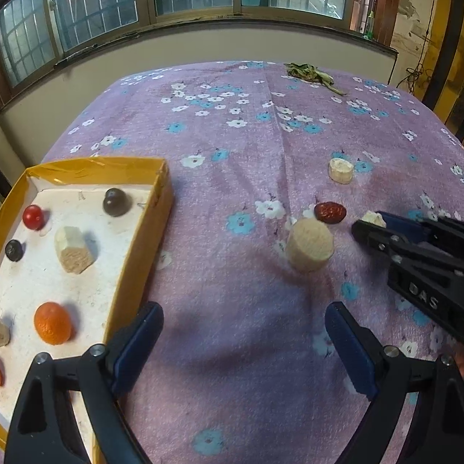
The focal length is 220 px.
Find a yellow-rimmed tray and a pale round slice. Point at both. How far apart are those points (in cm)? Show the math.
Yellow-rimmed tray: pixel (102, 299), depth ≈ 15.0 cm
Pale round slice: pixel (310, 241), depth ≈ 14.9 cm
Offset across the image ≈ 16.6 cm
Depth offset = 15.0 − 14.9 = 0.1 cm
Straight-line distance = √(offset across the image² + depth offset²) = √(16.6² + 0.1²) = 16.6 cm
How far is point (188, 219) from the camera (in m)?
0.191
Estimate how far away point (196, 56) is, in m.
0.825
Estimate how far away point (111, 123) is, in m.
0.287
